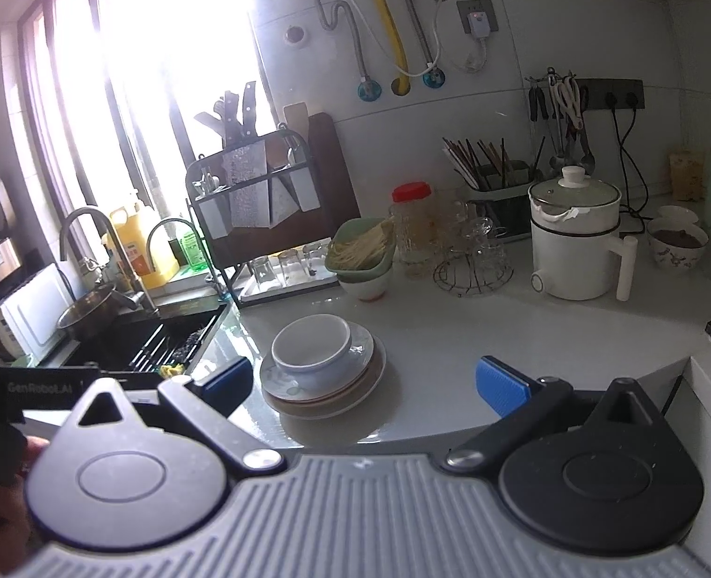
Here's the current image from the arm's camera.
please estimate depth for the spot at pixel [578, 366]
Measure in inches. 16.0
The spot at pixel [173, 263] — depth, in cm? 107.8
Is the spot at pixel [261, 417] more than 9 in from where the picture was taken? Yes.
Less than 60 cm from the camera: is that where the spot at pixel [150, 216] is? No.
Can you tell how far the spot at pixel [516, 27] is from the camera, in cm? 59.1
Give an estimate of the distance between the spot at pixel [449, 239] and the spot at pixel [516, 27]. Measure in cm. 58.1
